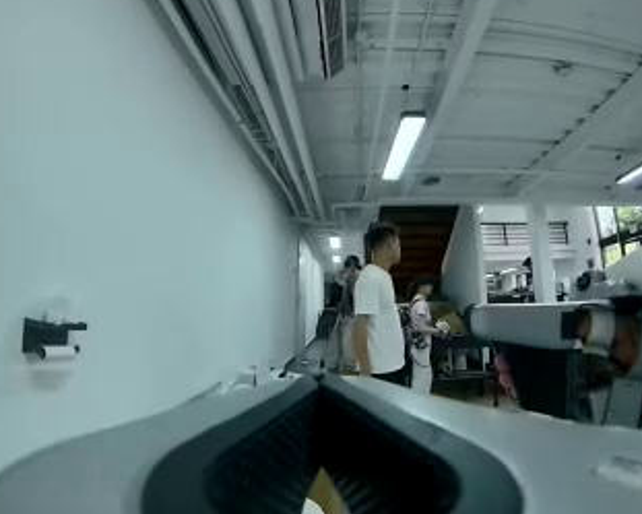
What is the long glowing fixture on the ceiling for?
It is used to light the room.
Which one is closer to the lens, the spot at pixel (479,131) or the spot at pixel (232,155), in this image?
spot at pixel (232,155)
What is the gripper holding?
It doesn't appear to be holding anything, though a tan, pointed shape is visible at the bottom of the dark opening.
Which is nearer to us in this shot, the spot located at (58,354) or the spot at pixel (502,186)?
spot located at (58,354)
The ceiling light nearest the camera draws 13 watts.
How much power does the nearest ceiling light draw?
The nearest ceiling light draws 13 watts.
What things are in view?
People, ceiling lights, pipes, a white wall, stairs, a pillar, windows and a large machine.
